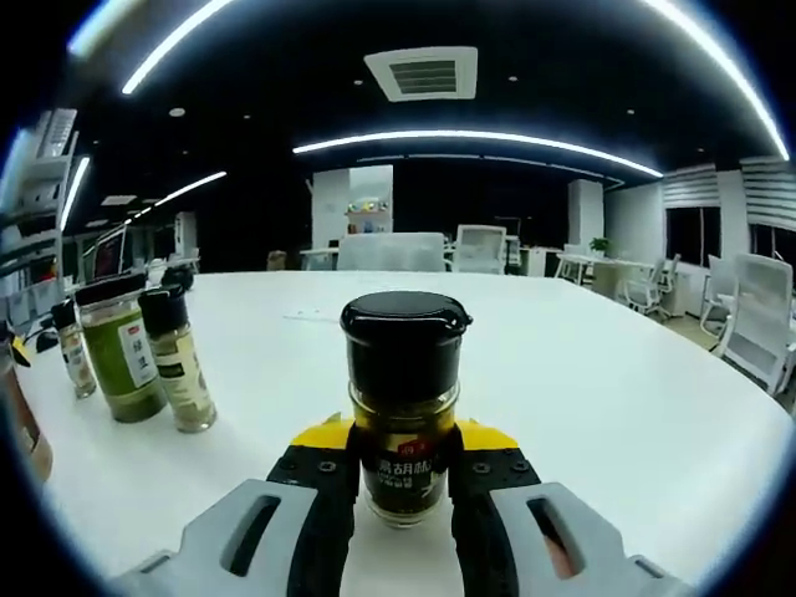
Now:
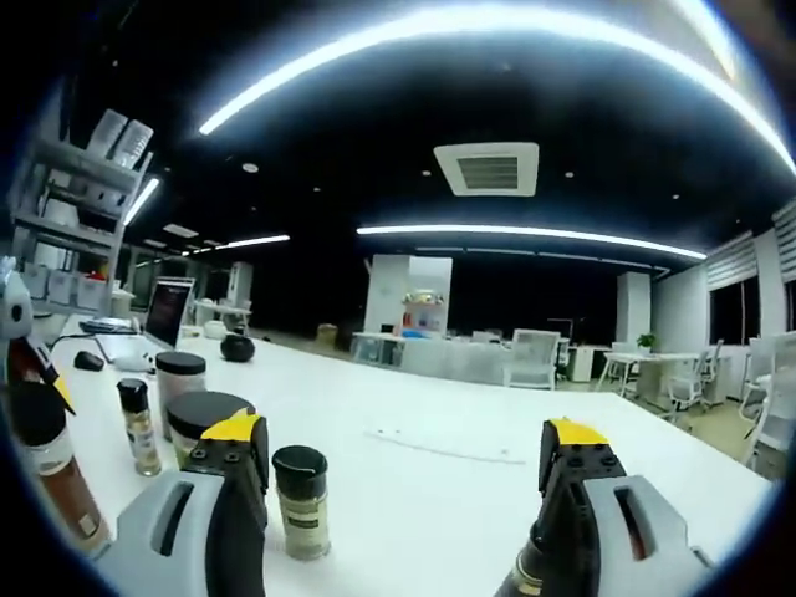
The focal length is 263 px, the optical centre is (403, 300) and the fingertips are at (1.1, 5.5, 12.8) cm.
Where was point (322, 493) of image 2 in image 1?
[183, 325]
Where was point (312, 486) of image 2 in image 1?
[170, 315]
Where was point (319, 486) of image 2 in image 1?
[177, 315]
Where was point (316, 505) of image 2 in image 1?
[176, 341]
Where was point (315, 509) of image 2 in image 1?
[175, 347]
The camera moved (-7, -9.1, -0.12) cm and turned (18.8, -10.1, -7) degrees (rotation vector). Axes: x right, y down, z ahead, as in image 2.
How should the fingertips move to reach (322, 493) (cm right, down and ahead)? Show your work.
Same point in image 1: (183, 325)
Lens distortion: too large to triangulate
Depth by eye ~ 14.1 cm
Right of the camera ~ -5.7 cm
Down from the camera ~ 13.5 cm
From the fingertips = (right, down, depth) - fingertips = (-5.7, 13.5, 14.1) - (1.1, 5.5, 12.8) = (-6.8, 8.0, 1.3) cm
If I closed now, would that point be between the fingertips? no
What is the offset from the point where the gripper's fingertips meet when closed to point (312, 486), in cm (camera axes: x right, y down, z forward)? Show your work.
Same point in image 1: (170, 315)
Lens distortion: too large to triangulate
Depth by eye ~ 13.5 cm
Right of the camera ~ -6.0 cm
Down from the camera ~ 12.4 cm
From the fingertips = (right, down, depth) - fingertips = (-6.0, 12.4, 13.5) - (1.1, 5.5, 12.8) = (-7.1, 6.9, 0.7) cm
If I closed now, would that point be between the fingertips? no
